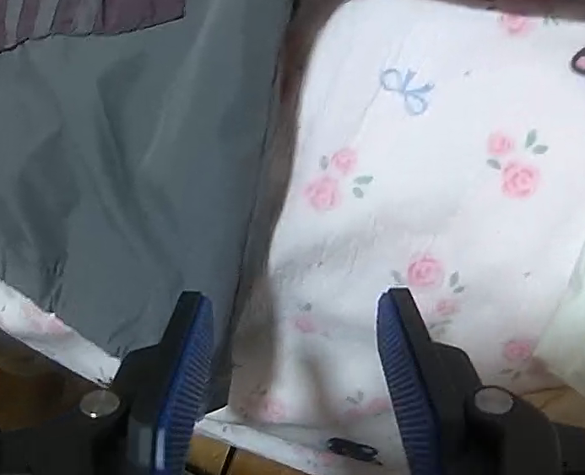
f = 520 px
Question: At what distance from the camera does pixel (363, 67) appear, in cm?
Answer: 17.7cm

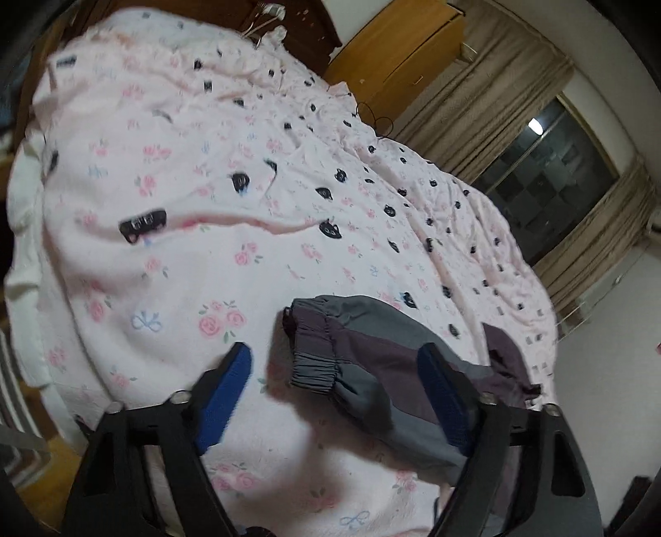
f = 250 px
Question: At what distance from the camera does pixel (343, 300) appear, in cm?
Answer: 17.2cm

